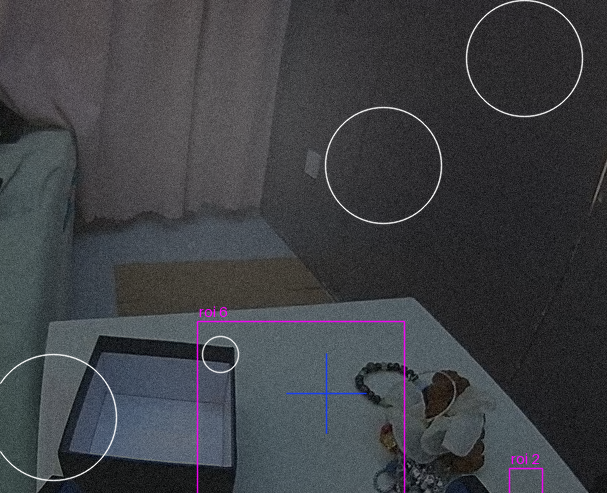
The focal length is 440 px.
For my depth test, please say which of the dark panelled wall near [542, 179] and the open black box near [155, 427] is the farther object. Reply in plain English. It's the dark panelled wall.
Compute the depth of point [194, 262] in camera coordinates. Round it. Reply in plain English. Roughly 58 in from the viewpoint.
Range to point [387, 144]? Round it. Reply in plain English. About 46 in from the camera.
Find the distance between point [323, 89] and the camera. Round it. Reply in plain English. Roughly 58 in.
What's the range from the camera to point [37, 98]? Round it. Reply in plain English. I'd estimate 46 in.
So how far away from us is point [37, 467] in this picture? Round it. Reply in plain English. The camera is 9 in from point [37, 467].
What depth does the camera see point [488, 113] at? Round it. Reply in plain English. Maybe 33 in.
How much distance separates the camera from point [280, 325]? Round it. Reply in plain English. About 18 in.
